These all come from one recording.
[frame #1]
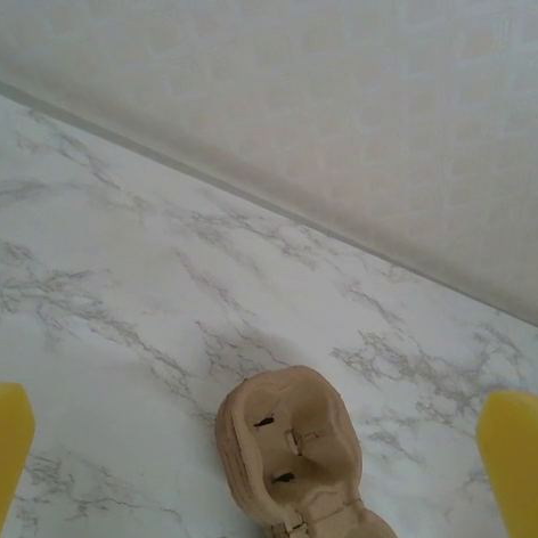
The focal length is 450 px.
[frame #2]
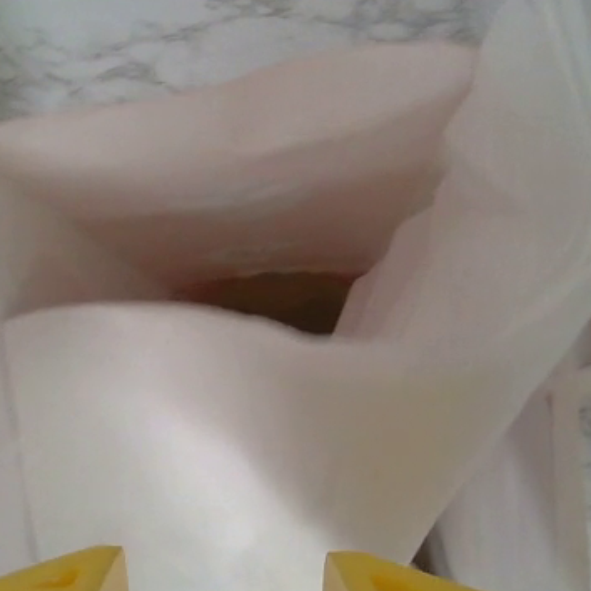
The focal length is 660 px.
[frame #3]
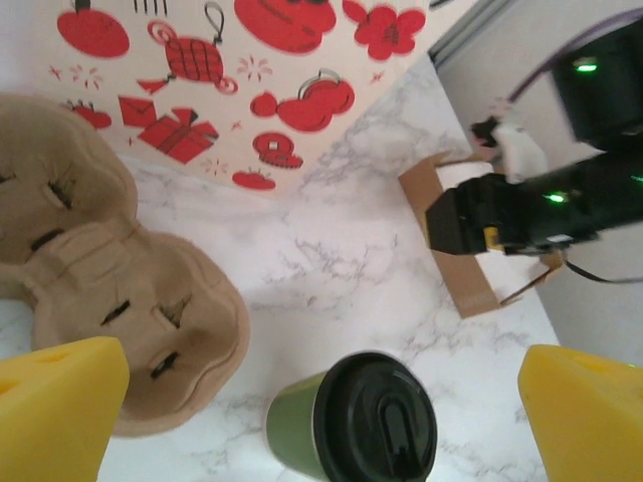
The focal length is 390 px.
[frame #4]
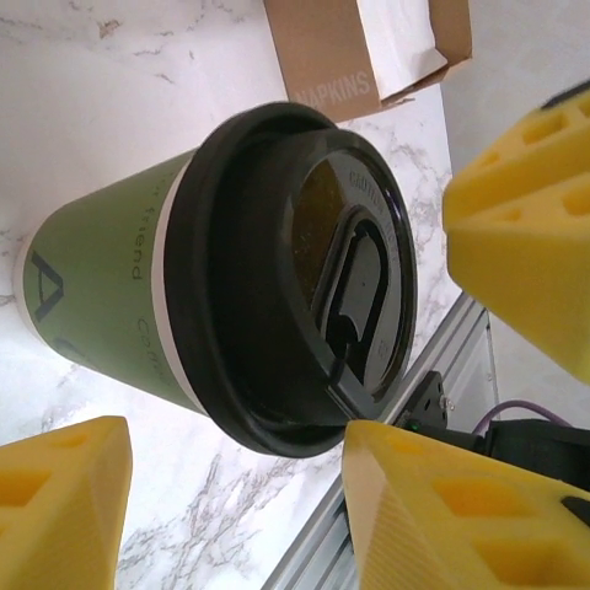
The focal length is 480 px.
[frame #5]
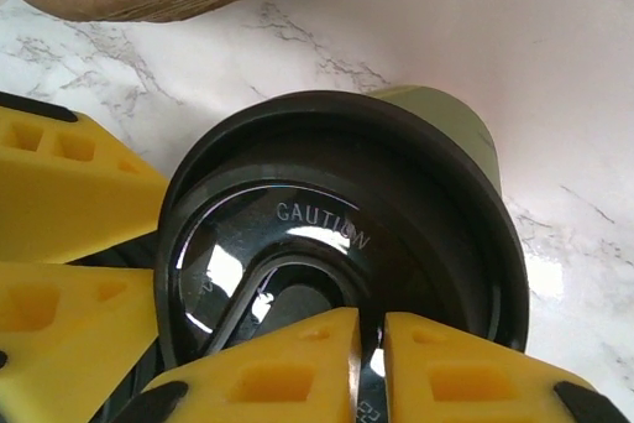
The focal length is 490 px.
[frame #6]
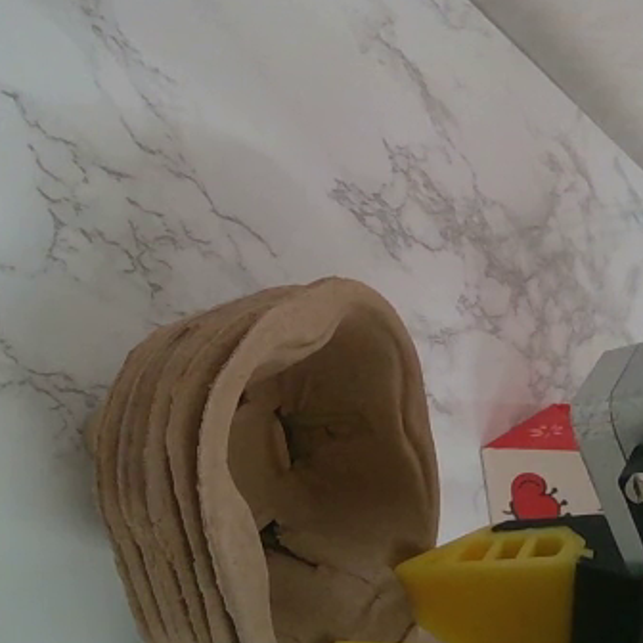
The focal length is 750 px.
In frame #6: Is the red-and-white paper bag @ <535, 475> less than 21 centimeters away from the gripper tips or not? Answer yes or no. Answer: No
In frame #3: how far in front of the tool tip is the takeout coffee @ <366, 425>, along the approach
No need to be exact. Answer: 7 centimeters
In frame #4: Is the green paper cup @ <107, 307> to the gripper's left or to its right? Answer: Left
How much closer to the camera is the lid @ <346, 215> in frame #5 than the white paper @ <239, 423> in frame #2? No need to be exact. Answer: 5 centimeters
